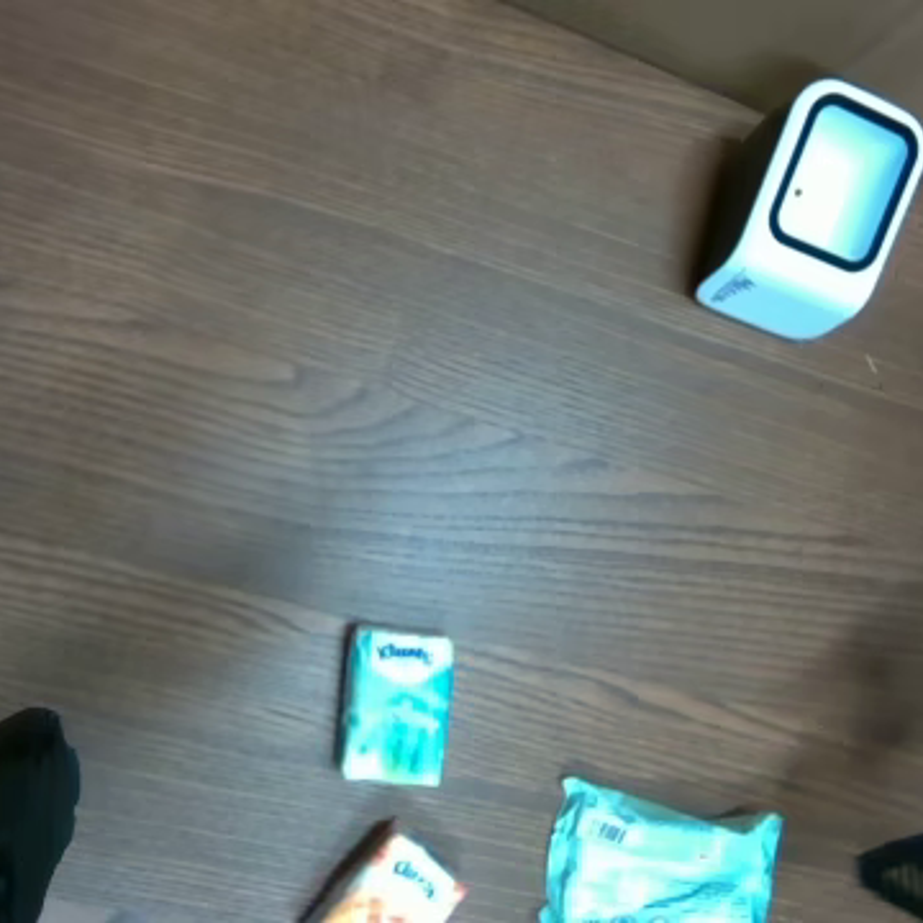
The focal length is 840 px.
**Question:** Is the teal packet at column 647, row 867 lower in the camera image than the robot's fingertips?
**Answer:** Yes.

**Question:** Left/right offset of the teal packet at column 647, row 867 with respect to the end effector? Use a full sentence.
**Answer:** Seen from the wrist camera, the teal packet at column 647, row 867 is offset from the fingertips by 94 millimeters right.

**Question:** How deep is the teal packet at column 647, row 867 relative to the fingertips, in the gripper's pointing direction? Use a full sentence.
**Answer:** Measured along the approach axis, the fingertips are short of the teal packet at column 647, row 867 by 245 millimeters.

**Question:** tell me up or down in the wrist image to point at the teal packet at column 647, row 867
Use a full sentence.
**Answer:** To point right at the teal packet at column 647, row 867, the image-frame shift for the gripper is down.

